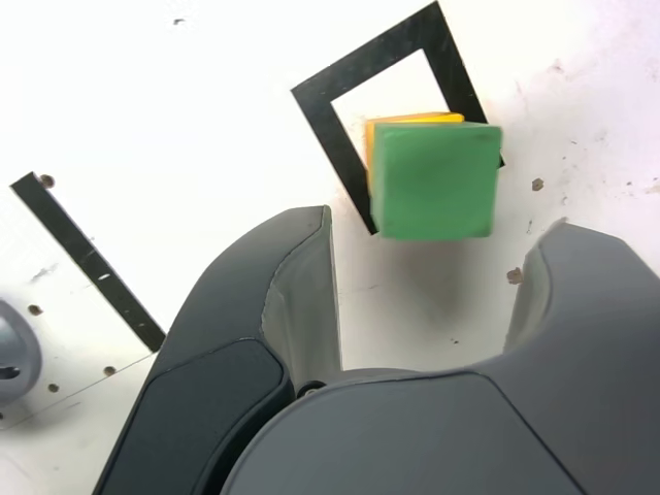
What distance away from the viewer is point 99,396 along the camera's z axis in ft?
1.053

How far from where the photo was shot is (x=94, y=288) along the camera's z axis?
0.288 meters

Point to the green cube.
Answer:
[433,183]

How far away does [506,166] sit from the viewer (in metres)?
0.258

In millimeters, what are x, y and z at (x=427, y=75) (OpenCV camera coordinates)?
(60, -103, 240)

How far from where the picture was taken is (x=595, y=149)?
0.254 meters

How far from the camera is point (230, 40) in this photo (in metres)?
0.234

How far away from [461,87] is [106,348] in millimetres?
311

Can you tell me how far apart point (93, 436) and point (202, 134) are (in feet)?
0.893

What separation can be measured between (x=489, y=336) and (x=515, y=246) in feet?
0.237

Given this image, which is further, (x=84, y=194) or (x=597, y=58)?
(x=84, y=194)

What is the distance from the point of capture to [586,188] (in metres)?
0.262

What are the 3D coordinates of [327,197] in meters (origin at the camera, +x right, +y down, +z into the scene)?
(0.000, -0.033, 0.265)

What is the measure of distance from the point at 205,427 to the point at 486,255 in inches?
10.00

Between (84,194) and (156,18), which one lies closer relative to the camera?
(156,18)

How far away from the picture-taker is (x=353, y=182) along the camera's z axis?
262mm

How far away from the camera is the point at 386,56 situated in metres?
0.236

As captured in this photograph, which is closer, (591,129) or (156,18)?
(156,18)
